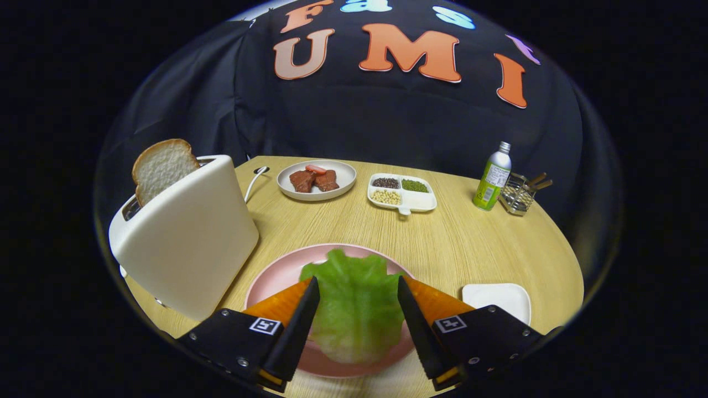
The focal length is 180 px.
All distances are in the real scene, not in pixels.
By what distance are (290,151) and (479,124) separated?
2.909 feet

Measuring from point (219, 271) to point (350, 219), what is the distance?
0.261 meters

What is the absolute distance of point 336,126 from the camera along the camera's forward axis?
69.9 cm

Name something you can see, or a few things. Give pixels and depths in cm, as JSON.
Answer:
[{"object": "booth wall", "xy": [388, 121], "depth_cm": 62.5}, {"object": "pink plate", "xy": [265, 284], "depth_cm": 18.7}, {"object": "worktop", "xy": [453, 243], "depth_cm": 30.4}]

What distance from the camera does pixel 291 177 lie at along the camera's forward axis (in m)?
0.473

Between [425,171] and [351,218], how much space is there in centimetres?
41.2

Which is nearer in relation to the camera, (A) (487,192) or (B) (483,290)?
(B) (483,290)

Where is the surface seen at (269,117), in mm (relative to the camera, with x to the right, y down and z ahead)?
(-466, -529, 748)

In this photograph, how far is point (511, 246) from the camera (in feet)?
0.919

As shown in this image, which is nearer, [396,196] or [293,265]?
[293,265]

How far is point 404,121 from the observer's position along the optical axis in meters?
0.607

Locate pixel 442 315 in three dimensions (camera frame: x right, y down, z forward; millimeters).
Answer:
(46, 69, 75)

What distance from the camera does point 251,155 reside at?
87.6cm

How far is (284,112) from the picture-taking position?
0.710 m

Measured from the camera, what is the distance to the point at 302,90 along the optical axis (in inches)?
24.24

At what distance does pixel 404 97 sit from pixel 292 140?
22.45 inches

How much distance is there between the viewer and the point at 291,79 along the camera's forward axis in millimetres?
580

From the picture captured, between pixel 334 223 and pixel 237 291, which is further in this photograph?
pixel 334 223
